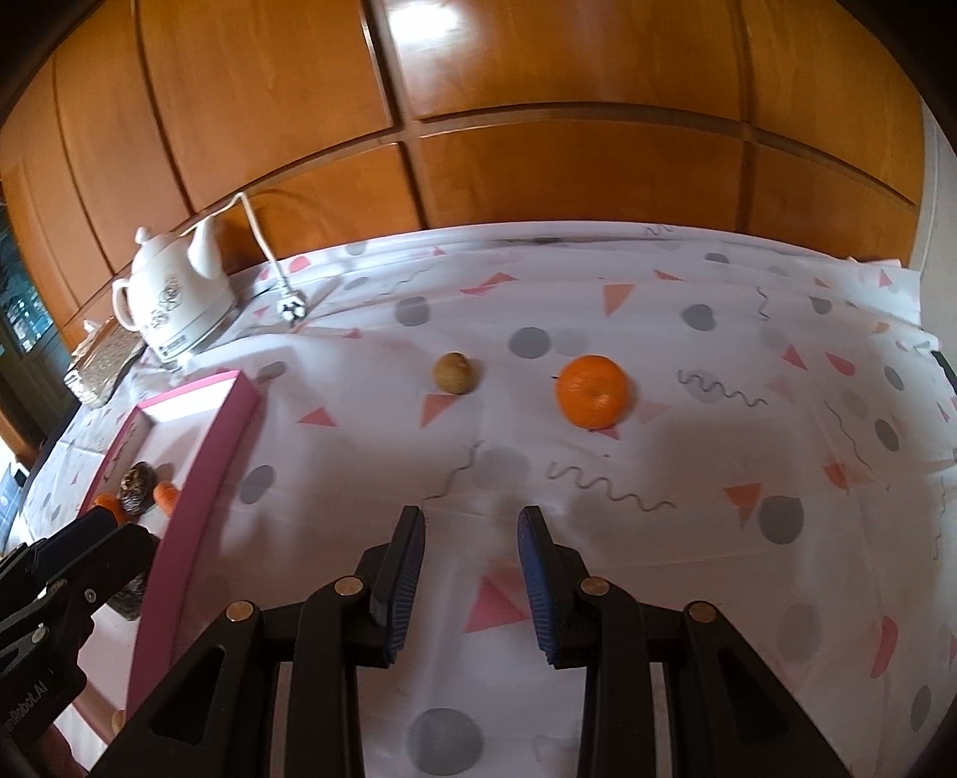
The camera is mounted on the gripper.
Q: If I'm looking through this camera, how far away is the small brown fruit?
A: 0.228 m
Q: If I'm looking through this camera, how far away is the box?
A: 0.188 m
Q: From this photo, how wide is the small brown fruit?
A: 0.029 m
